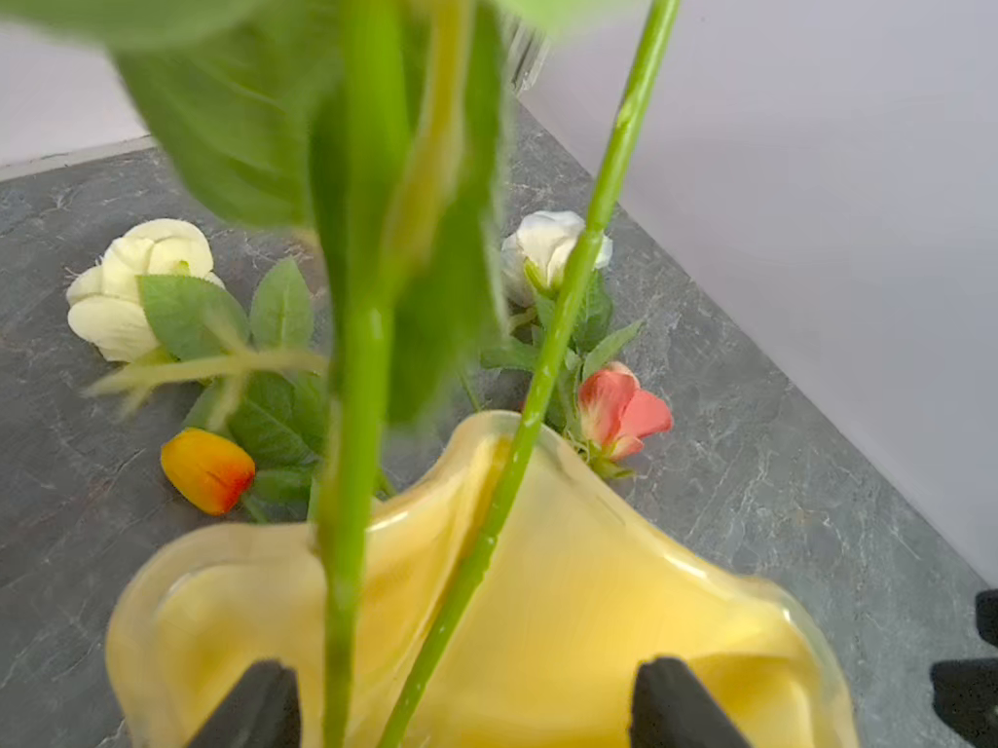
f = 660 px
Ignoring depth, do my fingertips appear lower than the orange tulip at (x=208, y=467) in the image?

yes

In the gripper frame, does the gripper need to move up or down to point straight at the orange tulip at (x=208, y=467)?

down

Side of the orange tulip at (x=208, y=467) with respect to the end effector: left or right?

left

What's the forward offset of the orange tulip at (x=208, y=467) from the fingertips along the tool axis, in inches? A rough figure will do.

8 inches

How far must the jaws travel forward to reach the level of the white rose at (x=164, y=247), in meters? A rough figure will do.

0.27 meters

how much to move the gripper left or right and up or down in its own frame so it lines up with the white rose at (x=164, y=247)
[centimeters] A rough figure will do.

left 16 centimeters and down 4 centimeters

